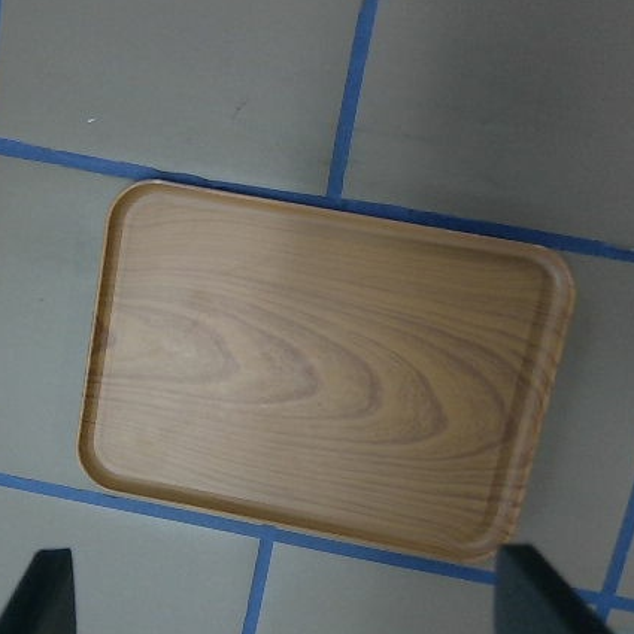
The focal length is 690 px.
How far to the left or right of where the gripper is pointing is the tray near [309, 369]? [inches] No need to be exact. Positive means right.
+2

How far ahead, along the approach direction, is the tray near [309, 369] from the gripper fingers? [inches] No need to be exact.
12

